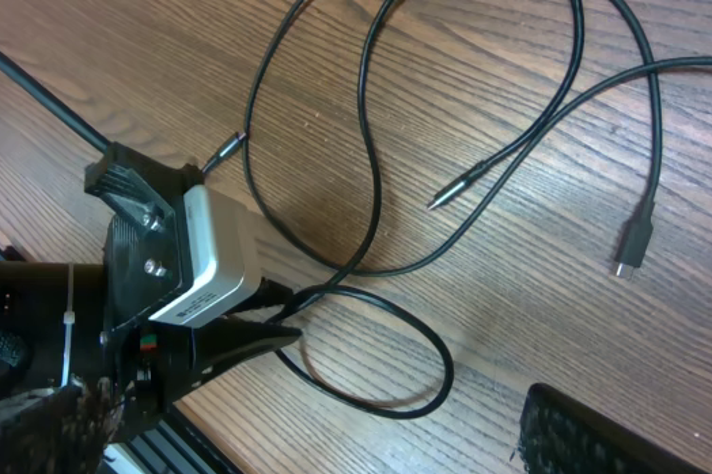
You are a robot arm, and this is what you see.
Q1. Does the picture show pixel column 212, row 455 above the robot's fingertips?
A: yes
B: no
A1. B: no

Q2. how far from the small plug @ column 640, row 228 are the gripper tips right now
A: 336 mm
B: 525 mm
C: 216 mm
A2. C: 216 mm

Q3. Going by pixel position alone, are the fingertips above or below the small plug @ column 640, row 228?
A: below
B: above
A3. A: below

